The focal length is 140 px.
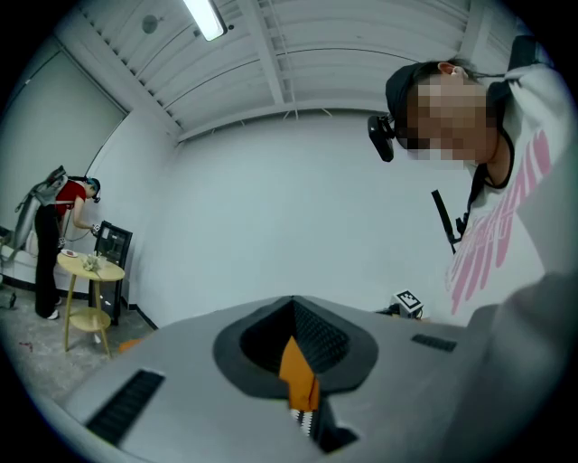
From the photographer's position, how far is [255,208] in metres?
1.050

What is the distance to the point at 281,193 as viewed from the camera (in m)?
1.041

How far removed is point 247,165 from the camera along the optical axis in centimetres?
121.0

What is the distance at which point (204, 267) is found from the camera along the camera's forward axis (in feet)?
3.263

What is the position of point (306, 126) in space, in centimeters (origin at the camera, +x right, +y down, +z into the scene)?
(19.4, -112.7, 123.6)

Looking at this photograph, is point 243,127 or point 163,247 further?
point 243,127

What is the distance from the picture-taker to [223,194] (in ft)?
3.826

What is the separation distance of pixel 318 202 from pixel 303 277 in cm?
53.1

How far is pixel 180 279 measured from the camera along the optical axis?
101.2 cm

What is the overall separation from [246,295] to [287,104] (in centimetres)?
184.6

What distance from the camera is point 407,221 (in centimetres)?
78.3

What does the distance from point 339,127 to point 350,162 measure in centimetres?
50.3

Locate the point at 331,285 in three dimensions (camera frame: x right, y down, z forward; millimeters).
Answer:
(263, 327, 773)

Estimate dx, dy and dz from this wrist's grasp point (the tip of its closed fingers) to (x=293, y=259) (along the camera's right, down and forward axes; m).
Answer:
(0.028, 0.127, 0.763)

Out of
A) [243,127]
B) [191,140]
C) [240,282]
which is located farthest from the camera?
[191,140]

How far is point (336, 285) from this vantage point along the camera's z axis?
767 mm

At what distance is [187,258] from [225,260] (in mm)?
443

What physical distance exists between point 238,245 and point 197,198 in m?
0.769

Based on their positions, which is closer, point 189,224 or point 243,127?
point 189,224

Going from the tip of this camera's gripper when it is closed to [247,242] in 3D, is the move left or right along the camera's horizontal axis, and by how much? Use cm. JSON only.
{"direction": "left", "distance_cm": 30.7}

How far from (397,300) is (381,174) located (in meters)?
1.038

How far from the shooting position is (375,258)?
76.8 cm

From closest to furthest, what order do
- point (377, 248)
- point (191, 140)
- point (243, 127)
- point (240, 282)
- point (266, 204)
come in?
point (377, 248), point (240, 282), point (266, 204), point (243, 127), point (191, 140)

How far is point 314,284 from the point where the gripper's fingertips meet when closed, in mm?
755

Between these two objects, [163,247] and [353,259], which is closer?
[353,259]

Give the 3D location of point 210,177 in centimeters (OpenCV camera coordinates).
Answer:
(-82.9, -57.5, 128.5)

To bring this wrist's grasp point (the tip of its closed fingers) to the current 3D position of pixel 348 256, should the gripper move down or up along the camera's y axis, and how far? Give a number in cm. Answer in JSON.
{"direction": "down", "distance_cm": 10.4}
